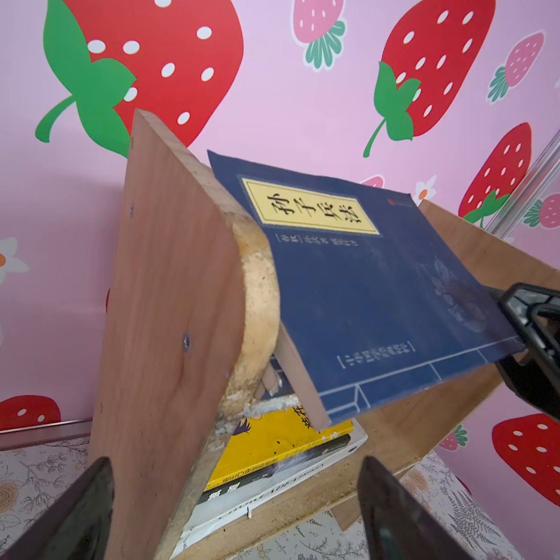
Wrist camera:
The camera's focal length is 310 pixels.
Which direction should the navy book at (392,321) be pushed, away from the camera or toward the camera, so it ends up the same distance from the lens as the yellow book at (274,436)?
away from the camera
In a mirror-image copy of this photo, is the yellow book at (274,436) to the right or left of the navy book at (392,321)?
right
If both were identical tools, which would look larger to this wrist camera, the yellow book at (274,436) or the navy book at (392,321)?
the navy book
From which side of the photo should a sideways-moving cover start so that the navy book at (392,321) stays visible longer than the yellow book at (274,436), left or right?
left
